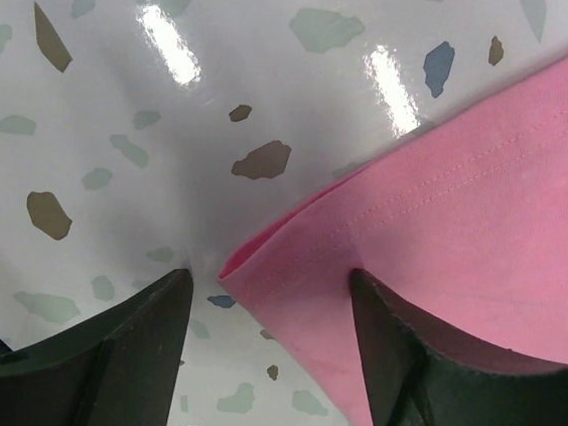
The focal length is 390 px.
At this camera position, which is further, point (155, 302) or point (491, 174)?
point (491, 174)

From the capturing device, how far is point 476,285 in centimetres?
15.2

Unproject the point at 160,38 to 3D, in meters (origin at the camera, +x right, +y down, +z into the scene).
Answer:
(-0.037, -0.052, 0.118)

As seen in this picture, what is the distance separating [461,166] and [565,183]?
3.9cm

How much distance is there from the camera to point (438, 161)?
0.133 m

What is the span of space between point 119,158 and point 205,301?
0.207ft

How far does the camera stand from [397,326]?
90mm

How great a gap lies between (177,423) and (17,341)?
0.079 meters

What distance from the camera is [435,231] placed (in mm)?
143

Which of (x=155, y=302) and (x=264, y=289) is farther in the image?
(x=264, y=289)

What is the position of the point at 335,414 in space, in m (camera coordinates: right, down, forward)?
(0.024, 0.094, 0.181)

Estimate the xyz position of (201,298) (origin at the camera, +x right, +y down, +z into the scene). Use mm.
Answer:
(-32, 34, 155)

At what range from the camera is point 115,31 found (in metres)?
0.117

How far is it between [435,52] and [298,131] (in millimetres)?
48

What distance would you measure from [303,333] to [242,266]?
0.041 meters

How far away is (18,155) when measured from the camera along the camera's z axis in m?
0.133

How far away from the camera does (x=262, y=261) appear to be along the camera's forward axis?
0.147 m

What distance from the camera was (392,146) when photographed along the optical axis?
0.131 meters

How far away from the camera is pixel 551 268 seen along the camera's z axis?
0.490ft

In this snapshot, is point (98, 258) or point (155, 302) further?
point (98, 258)

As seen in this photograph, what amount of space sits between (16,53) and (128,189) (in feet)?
0.170
